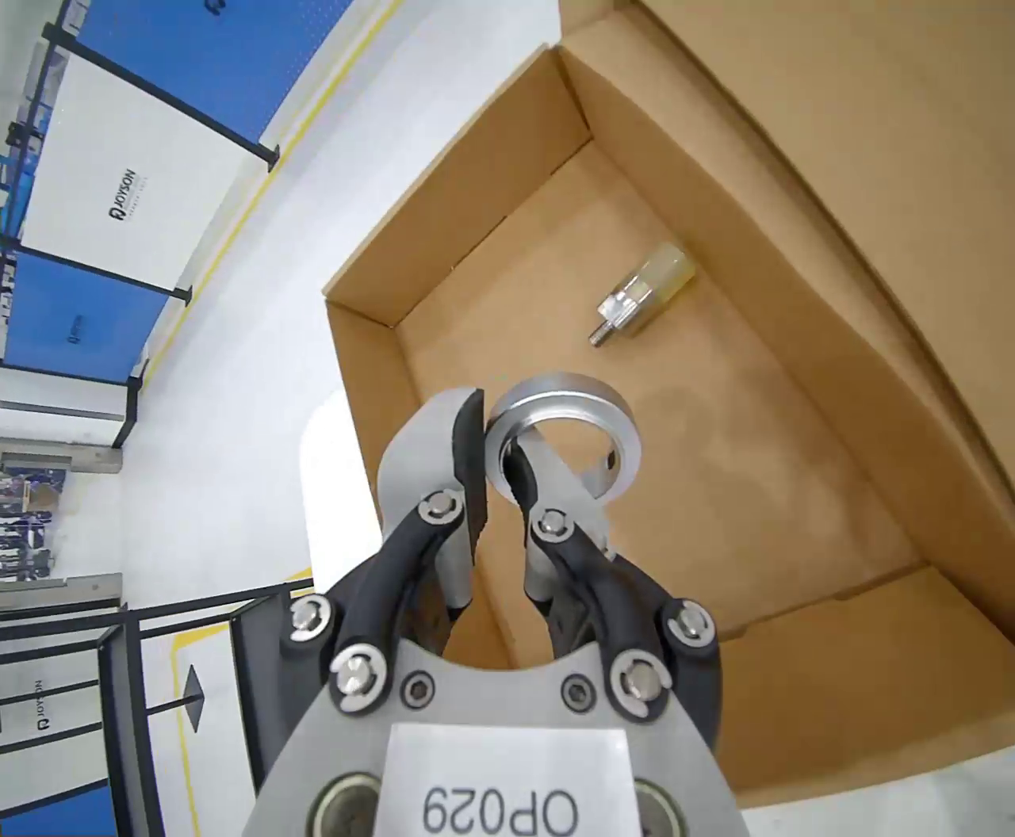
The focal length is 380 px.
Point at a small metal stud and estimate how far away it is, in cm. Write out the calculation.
Location: (644, 293)
Edge pixels: (622, 281), (654, 316)
Apparent size = sqrt((654 - 622)**2 + (316 - 281)**2) = 47 px
Real size ~ 2.4 cm
Depth = focal length * real size / apparent size = 380 * 2.4 / 47 = 19.4 cm
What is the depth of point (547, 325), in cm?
24.0
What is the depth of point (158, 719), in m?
2.358
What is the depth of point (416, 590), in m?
0.076
